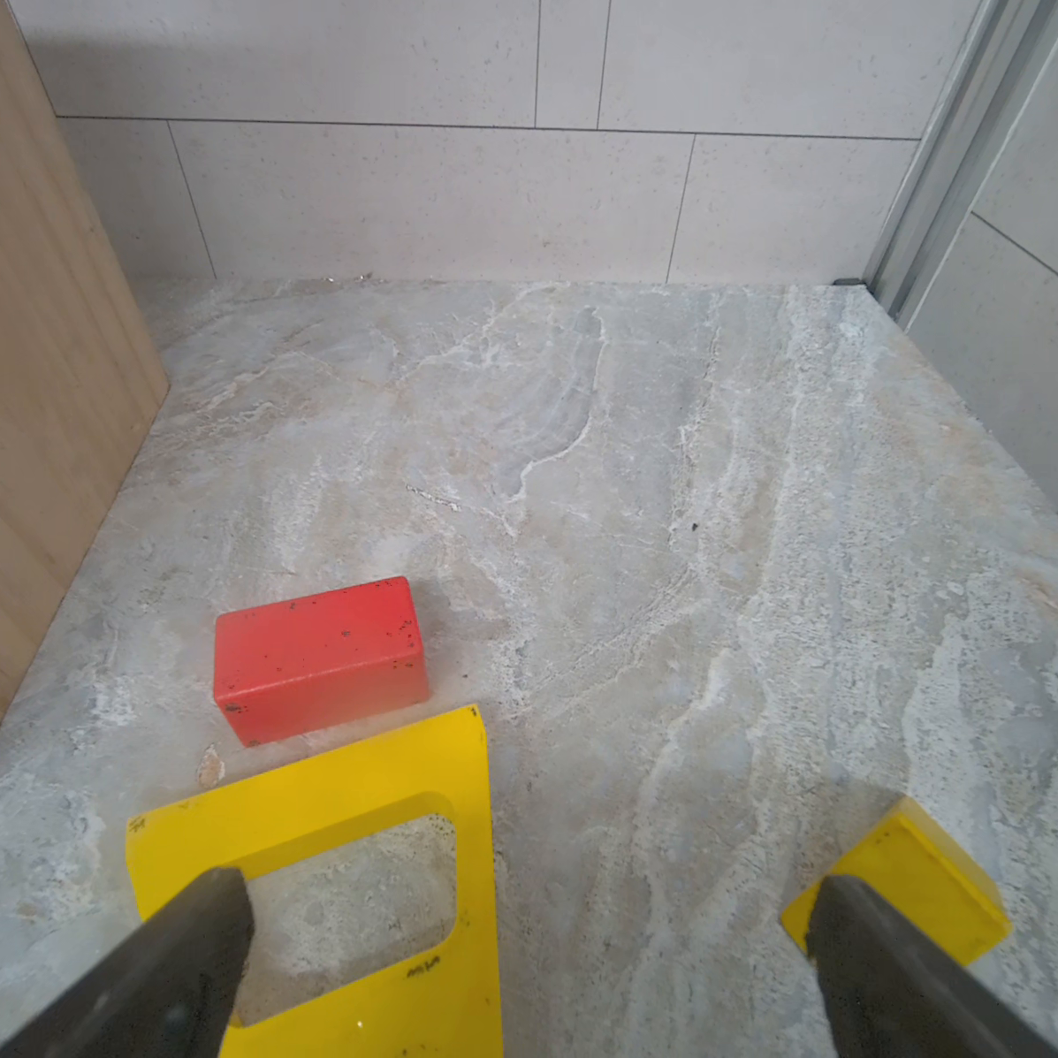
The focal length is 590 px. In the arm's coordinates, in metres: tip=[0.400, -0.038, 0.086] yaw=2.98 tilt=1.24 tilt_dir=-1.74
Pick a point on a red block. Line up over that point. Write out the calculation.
Red block: pixel (319, 662)
Spot straight below the gripper: (522, 1004)
Error right in the picture ≈ -0.061 m
Error up in the picture ≈ 0.070 m
Picture right, in the arm's axes = (cos(yaw), sin(yaw)) = (cos(2.98), sin(2.98)) = (-0.987, 0.161)
Picture up, in the arm's axes = (-sin(yaw), cos(yaw)) = (-0.161, -0.987)
Move = error right × picture right + error up × picture up = -0.061 × (-0.987, 0.161) + 0.070 × (-0.161, -0.987) = (0.049, -0.079) m
Goal = tip + move = (0.400, -0.038) + (0.049, -0.079) = (0.449, -0.117) m
Length of the move = √(0.049² + (-0.079)²) = 0.093 m
Lined up already (within 0.02 m)? 0.093 ≥ 0.02, so no
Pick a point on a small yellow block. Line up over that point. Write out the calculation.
Small yellow block: pixel (915, 864)
Spot straight below the gripper: (522, 1004)
Error right in the picture ≈ 0.097 m
Error up in the picture ≈ 0.023 m
Picture right, in the arm's axes = (cos(yaw), sin(yaw)) = (cos(2.98), sin(2.98)) = (-0.987, 0.161)
Picture up, in the arm's axes = (-sin(yaw), cos(yaw)) = (-0.161, -0.987)
Move = error right × picture right + error up × picture up = 0.097 × (-0.987, 0.161) + 0.023 × (-0.161, -0.987) = (-0.099, -0.007) m
Goal = tip + move = (0.400, -0.038) + (-0.099, -0.007) = (0.301, -0.045) m
Length of the move = √((-0.099)² + (-0.007)²) = 0.099 m
Lined up already (within 0.02 m)? 0.099 ≥ 0.02, so no
